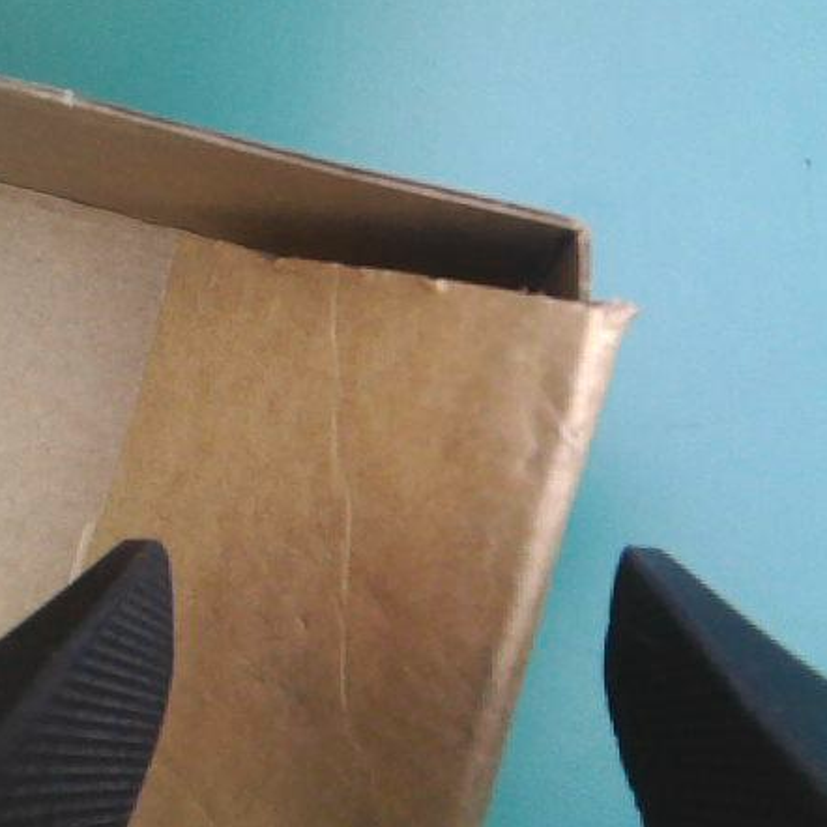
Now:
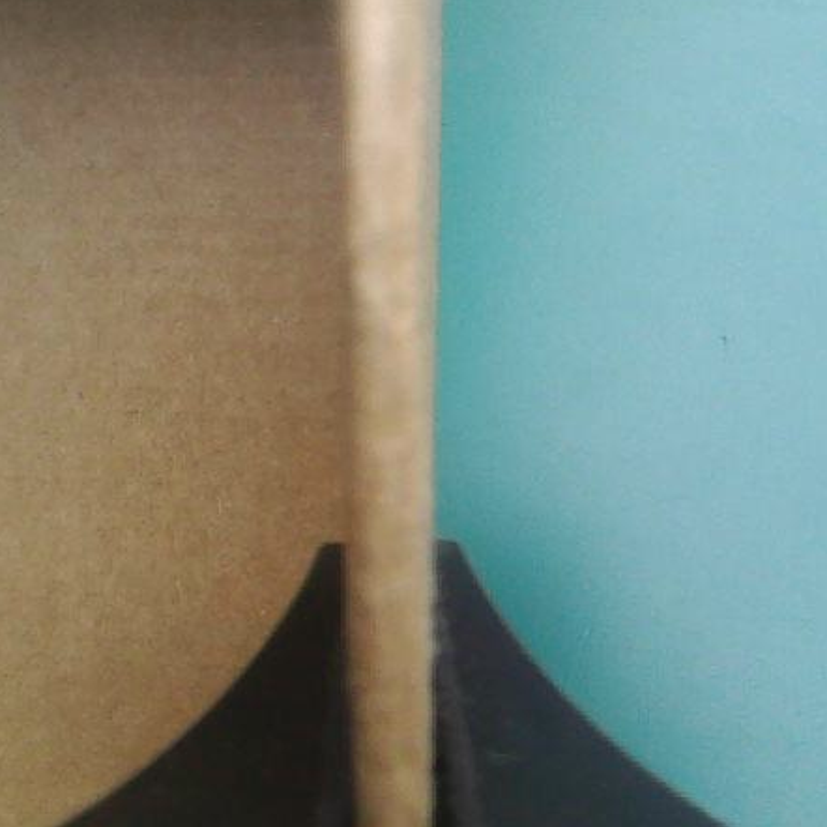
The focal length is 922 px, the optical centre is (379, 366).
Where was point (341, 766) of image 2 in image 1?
on the gripper
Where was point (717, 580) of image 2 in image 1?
[700, 561]
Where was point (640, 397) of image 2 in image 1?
[626, 247]
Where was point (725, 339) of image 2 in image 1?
[782, 157]
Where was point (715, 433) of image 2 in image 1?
[738, 322]
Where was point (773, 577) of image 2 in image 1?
[786, 563]
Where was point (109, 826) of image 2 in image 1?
on the gripper
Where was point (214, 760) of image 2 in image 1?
on the gripper
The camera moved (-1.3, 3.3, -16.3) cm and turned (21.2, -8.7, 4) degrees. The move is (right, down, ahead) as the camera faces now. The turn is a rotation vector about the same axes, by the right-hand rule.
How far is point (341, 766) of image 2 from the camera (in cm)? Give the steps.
Same point in image 1: it moves with the camera, so can't triangulate
Depth by eye ≈ 7.2 cm
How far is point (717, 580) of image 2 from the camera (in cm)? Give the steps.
Same point in image 1: (700, 561)
Lens distortion: small
Corrected for the turn = (700, 561) rotated by (-21.2, 8.7, -4) degrees = (972, 965)
Disparity in y = 965 - 580 = 385 px
Pixels from centre = 965 - 366 = 599 px
Depth = (focal length × move down - pixels from centre × move ahead) / disparity = (922 × 3.3 - 599 × (-16.3)) / 385 = (3042.6 - (-9763.7)) / 385 = 12806.3 / 385 = 33.3 cm
